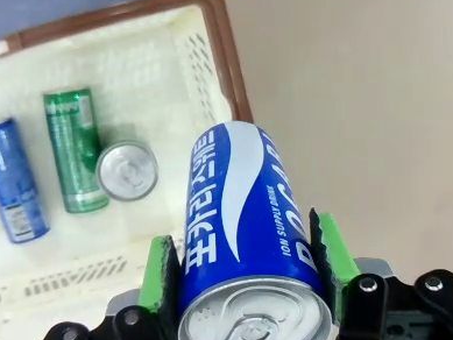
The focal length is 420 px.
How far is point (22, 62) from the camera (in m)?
0.419
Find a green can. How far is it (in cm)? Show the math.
Position in the image: (73, 148)
Opposite edges: (66, 91), (86, 212)
Size in the image = √((86 − 66)² + (212 − 91)²) = 123 px
Real size ≈ 12.6 cm
Depth = focal length × real size / size in the image = 420 × 12.6 / 123 = 43.0 cm
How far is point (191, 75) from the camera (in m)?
0.431
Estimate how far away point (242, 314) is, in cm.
11.6
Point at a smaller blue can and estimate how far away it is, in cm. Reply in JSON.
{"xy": [11, 178], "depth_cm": 39.5}
